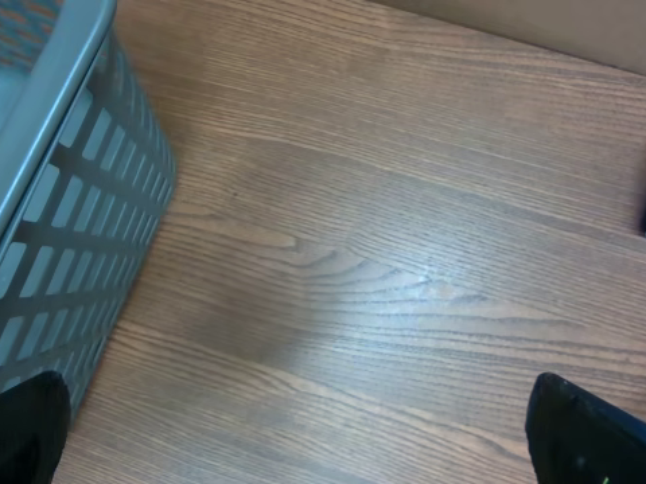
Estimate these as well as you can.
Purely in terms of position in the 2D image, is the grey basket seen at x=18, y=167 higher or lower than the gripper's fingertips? higher
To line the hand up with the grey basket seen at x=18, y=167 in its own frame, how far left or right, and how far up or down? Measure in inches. left: 3.7 inches / up: 1.2 inches
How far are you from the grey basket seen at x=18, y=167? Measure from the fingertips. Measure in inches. about 4.9 inches
